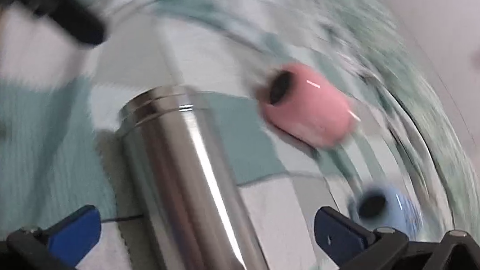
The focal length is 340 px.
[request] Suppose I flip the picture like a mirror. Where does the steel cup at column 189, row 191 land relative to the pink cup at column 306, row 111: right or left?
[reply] Right
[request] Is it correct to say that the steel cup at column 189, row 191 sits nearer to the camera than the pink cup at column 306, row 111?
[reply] Yes
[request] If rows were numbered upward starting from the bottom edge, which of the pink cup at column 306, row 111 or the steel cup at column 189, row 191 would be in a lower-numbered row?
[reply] The steel cup
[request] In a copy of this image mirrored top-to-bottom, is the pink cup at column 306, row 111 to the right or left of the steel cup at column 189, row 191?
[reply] Right
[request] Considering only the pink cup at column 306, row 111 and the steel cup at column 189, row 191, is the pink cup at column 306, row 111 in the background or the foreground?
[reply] The background
